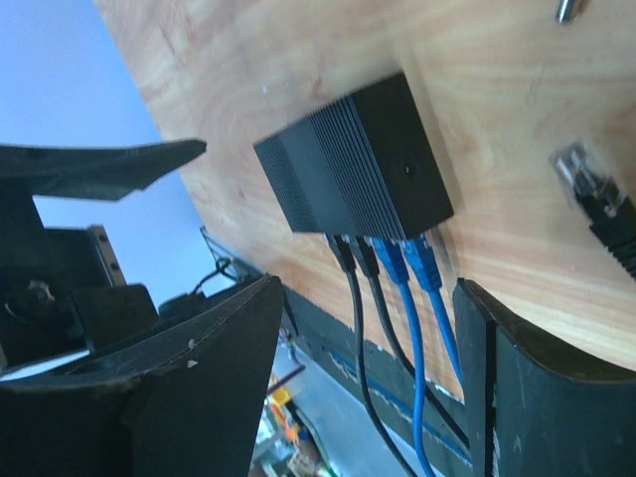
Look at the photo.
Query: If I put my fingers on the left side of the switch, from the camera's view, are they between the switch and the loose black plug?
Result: No
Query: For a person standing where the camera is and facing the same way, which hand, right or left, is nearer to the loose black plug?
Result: Right
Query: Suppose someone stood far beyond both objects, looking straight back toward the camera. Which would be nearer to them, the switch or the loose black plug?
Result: The switch
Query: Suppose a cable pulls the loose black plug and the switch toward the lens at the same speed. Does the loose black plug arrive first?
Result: Yes
